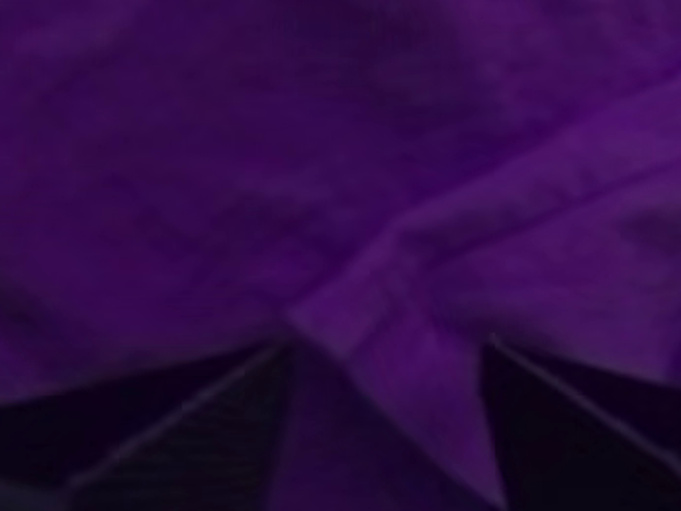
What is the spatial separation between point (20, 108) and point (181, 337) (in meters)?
0.05

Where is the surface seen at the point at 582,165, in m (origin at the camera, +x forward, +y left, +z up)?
(0.137, -0.052, 0.019)

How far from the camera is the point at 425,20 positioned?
11.9cm

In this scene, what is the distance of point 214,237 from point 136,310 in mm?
20

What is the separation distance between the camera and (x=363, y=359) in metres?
0.13

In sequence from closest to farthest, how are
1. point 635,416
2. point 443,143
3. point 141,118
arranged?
point 635,416 → point 141,118 → point 443,143

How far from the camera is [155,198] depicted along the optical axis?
0.377ft

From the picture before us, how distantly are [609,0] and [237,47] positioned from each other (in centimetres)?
8.3

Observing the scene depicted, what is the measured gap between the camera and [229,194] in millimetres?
120

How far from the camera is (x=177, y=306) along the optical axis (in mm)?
121

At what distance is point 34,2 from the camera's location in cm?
9.6

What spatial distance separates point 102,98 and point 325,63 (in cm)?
4.0

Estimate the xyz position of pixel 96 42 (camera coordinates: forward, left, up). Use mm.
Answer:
(102, 41, 34)

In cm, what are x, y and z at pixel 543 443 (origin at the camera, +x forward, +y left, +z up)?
(8.3, -2.6, -2.5)

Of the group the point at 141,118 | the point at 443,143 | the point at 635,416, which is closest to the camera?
the point at 635,416

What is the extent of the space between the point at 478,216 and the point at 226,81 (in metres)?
0.06

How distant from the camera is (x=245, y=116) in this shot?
0.12 metres

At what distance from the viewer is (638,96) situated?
0.14 meters

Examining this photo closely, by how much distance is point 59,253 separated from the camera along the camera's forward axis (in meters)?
0.11

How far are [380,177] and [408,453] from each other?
63 millimetres

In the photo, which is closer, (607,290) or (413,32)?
(413,32)

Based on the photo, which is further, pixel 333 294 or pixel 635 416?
pixel 333 294
